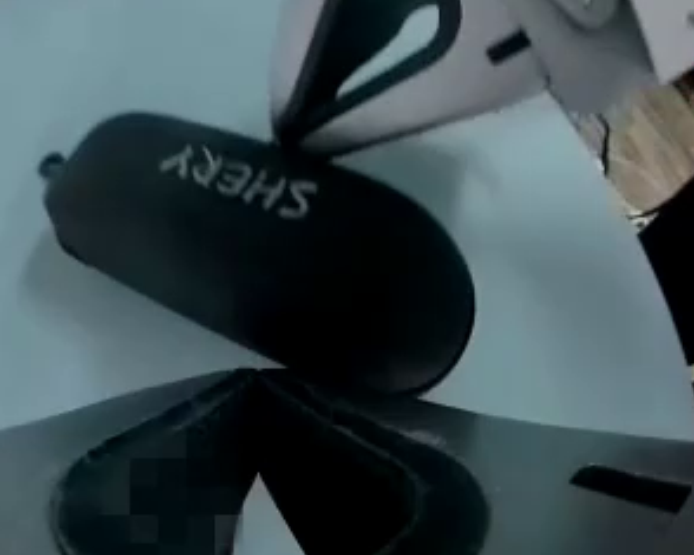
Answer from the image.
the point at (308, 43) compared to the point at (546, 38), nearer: the point at (546, 38)
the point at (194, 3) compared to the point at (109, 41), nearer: the point at (109, 41)
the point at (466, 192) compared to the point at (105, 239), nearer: the point at (105, 239)
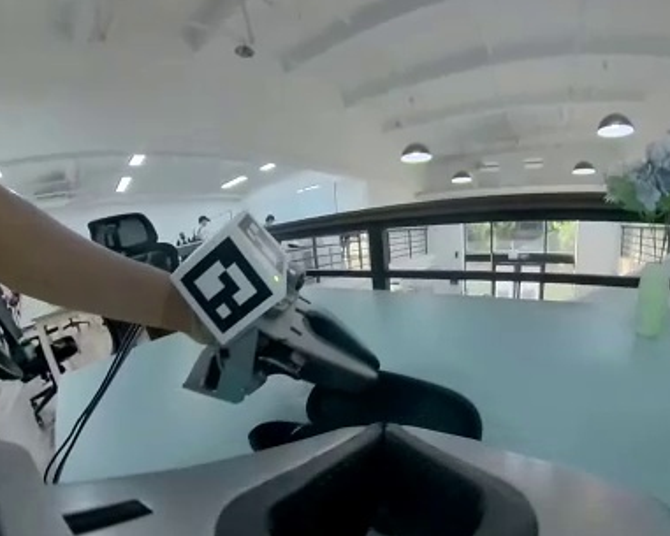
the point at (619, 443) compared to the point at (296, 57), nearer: the point at (619, 443)
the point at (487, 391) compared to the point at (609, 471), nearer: the point at (609, 471)
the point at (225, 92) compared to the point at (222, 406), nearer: the point at (222, 406)
